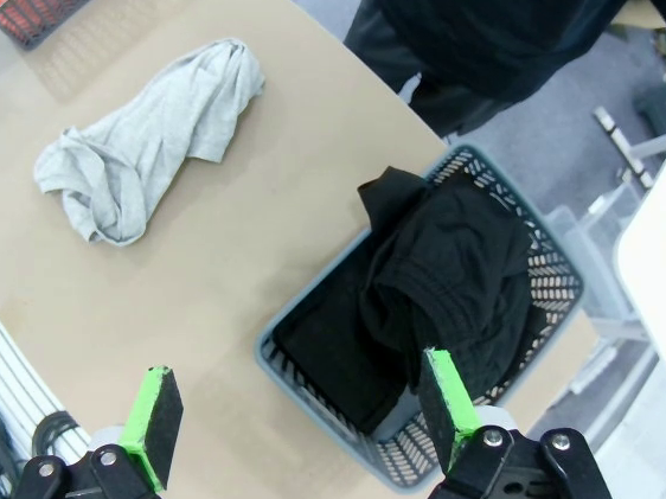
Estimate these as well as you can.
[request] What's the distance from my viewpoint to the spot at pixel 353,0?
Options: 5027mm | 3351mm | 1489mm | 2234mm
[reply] 1489mm
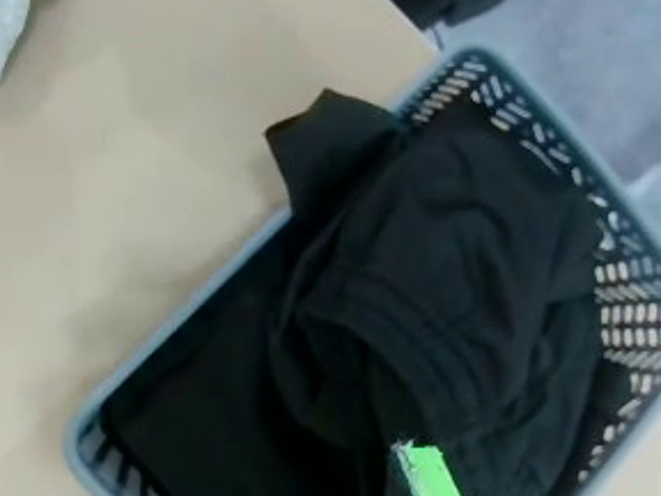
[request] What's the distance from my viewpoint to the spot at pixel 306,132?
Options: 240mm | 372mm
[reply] 372mm
